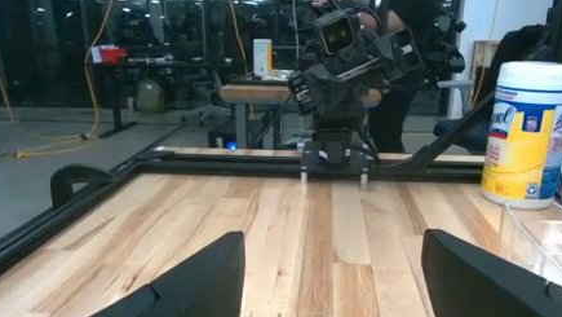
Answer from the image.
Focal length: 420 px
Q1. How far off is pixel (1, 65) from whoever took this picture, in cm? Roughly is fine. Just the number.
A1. 491

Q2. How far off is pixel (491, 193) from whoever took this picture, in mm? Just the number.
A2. 644

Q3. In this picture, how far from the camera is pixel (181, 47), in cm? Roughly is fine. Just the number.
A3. 479

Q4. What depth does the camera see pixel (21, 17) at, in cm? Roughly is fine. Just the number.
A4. 480

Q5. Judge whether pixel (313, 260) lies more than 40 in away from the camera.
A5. No

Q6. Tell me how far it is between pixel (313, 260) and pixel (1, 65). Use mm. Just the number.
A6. 5593

